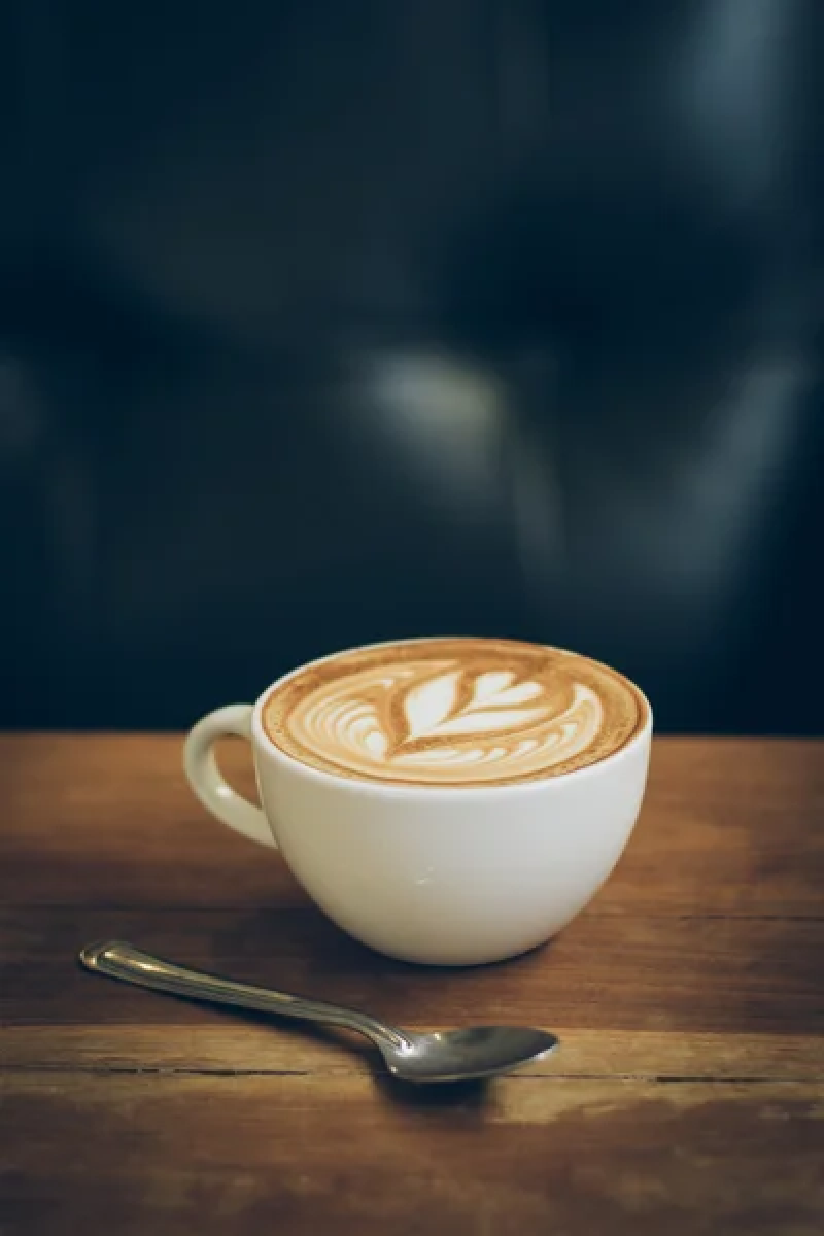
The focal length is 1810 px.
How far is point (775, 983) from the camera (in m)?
0.483
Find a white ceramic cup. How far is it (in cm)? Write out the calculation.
Position in the image: (431, 843)
Edges: (196, 794), (612, 868)
Apparent size = √((612 - 196)² + (868 - 794)²) = 423 px
Real size ≈ 10.8 cm
Depth = focal length × real size / apparent size = 1810 × 10.8 / 423 = 46.2 cm
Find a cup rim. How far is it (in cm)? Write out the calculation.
Position in the image: (445, 787)
Edges: (252, 730), (651, 730)
Apparent size = 651 - 252 = 399 px
Real size ≈ 10.6 cm
Depth = focal length × real size / apparent size = 1810 × 10.6 / 399 = 48.1 cm
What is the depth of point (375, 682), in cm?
53.1
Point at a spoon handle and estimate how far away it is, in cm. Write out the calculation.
Position in the image: (225, 989)
Edges: (81, 952), (402, 1039)
Apparent size = √((402 - 81)² + (1039 - 952)²) = 333 px
Real size ≈ 8.9 cm
Depth = focal length × real size / apparent size = 1810 × 8.9 / 333 = 48.4 cm
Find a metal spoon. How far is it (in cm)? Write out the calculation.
Position in the image: (386, 1039)
Edges: (81, 956), (542, 1055)
Apparent size = √((542 - 81)² + (1055 - 956)²) = 472 px
Real size ≈ 11.8 cm
Depth = focal length × real size / apparent size = 1810 × 11.8 / 472 = 45.2 cm
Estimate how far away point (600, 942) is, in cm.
50.5
